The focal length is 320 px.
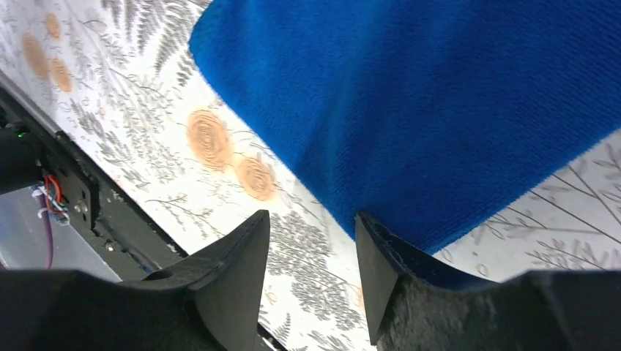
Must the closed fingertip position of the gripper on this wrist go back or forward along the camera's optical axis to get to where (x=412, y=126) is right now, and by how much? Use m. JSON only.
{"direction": "back", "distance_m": 0.026}

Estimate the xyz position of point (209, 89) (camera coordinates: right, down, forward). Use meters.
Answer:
(-0.060, -0.052, 0.184)

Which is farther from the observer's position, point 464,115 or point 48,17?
point 48,17

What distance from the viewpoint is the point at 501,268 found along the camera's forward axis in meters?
0.14

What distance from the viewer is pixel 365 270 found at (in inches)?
4.70

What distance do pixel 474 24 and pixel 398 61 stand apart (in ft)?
0.09

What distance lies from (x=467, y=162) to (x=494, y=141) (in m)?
0.01

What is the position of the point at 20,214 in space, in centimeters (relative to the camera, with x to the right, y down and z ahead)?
(-45.2, 5.4, 48.4)

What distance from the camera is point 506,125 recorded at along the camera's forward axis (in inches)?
4.27

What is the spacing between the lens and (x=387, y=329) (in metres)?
0.09

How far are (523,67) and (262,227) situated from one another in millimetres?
107

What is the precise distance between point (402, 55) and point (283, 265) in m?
0.15

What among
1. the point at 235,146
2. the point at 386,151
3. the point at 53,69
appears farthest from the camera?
the point at 53,69

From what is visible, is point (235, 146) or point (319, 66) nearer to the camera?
point (319, 66)

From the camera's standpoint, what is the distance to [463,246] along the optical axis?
0.14 m

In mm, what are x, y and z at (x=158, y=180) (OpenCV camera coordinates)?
(-121, 1, 247)

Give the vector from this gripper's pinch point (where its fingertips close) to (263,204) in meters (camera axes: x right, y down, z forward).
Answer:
(-0.029, -0.002, 0.046)

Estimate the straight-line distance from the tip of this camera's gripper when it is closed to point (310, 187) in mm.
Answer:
16

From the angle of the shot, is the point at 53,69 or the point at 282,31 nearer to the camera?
the point at 282,31

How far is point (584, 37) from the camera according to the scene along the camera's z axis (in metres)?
0.09

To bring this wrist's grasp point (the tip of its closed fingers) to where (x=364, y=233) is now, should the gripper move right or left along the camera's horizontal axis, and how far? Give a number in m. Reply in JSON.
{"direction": "right", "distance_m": 0.020}

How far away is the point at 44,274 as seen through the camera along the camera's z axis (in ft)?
0.11

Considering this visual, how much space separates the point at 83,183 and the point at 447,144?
0.32m

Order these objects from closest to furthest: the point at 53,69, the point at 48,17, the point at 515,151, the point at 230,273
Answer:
the point at 230,273 → the point at 515,151 → the point at 48,17 → the point at 53,69

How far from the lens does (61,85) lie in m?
0.27

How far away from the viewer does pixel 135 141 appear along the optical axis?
244 millimetres

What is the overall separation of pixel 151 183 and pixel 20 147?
0.556 feet
